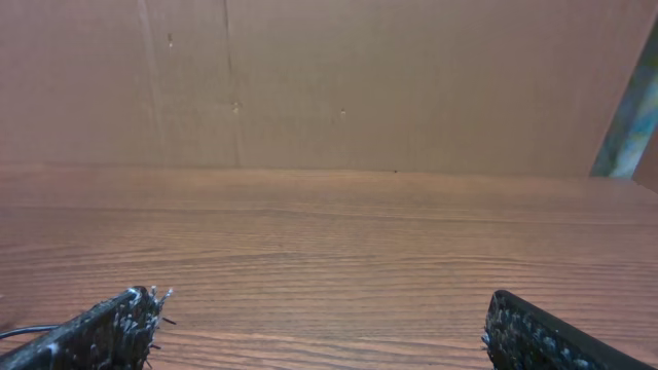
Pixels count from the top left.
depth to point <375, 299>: 33.6 cm
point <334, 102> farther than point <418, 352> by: 29.5 cm
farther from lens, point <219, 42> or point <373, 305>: Point <219, 42>
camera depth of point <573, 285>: 35.3 cm
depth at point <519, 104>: 56.5 cm
